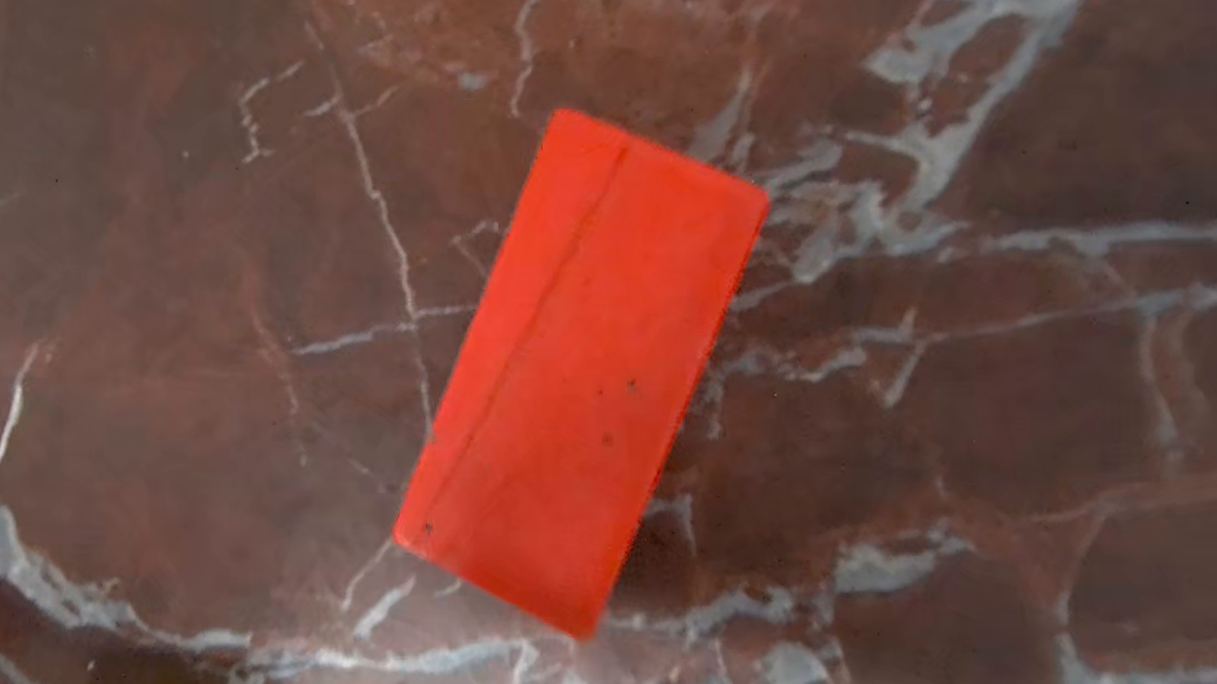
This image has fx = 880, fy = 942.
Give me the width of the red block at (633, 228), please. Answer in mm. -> 30
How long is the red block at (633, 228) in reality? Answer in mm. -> 59
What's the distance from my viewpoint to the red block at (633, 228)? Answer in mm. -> 113
